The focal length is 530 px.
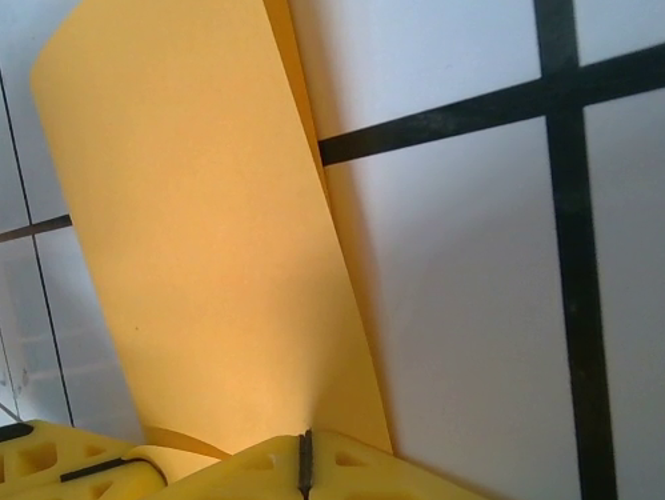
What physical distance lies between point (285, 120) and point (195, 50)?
0.024m

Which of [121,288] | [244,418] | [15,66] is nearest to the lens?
[244,418]

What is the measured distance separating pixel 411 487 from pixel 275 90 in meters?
0.060

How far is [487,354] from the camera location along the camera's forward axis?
6.8 centimetres

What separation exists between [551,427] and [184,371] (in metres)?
0.083

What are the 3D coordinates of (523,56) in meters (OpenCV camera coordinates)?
(0.021, -0.021, 0.059)

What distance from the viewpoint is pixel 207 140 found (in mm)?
94

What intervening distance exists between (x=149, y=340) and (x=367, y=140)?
0.271 feet

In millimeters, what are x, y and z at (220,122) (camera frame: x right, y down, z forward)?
(-19, -22, 90)

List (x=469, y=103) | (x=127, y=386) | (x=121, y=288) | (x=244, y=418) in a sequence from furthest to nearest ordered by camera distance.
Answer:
1. (x=127, y=386)
2. (x=121, y=288)
3. (x=244, y=418)
4. (x=469, y=103)

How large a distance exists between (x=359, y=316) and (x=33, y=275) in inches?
7.00

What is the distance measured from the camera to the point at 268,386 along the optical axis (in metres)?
0.097

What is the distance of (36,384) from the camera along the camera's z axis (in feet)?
0.772

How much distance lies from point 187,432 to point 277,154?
79mm

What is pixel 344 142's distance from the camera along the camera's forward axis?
0.079 metres

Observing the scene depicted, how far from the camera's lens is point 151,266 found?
11.9cm

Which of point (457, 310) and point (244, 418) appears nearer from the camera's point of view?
point (457, 310)

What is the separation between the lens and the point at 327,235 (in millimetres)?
80

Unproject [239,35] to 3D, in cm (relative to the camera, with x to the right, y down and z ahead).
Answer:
(-1.5, -3.3, 8.2)

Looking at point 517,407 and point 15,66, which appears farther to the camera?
point 15,66

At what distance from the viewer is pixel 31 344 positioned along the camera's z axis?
0.748 ft

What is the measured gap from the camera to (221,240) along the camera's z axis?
97mm

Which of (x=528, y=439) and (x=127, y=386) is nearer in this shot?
(x=528, y=439)
